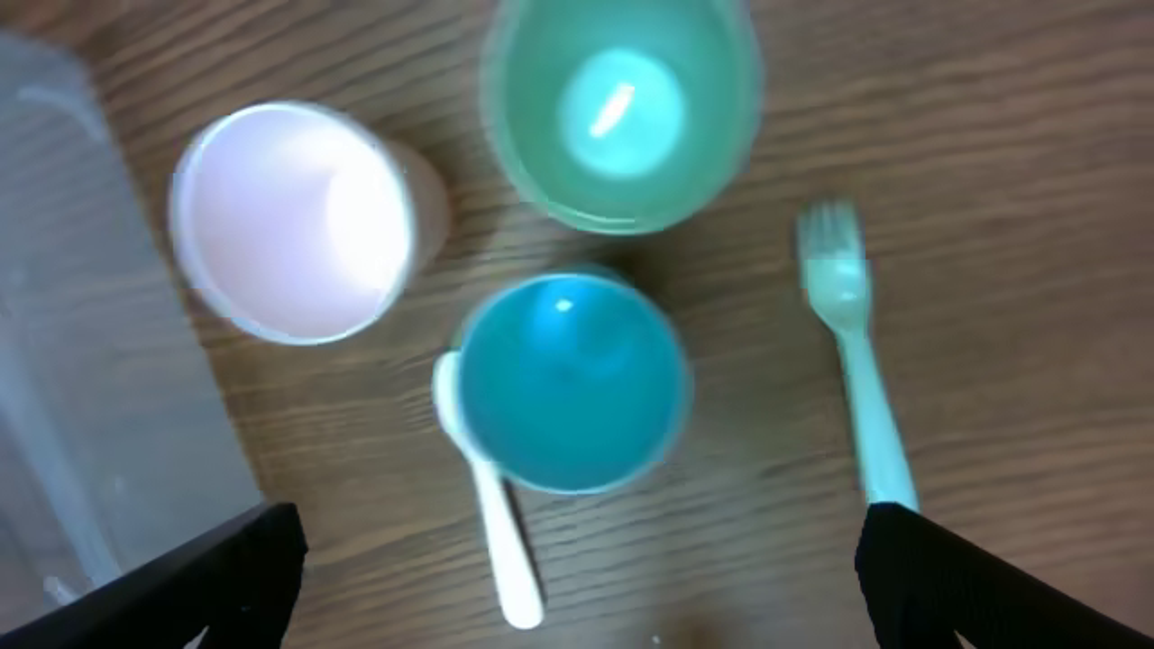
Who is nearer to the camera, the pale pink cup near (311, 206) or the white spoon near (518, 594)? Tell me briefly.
the pale pink cup
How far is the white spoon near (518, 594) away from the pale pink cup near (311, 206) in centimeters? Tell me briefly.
Best guess: 21.5 centimeters.
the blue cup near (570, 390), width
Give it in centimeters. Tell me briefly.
Looks like 7.4 centimeters.
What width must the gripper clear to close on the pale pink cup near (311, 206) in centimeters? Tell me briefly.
Something like 7.9 centimeters.
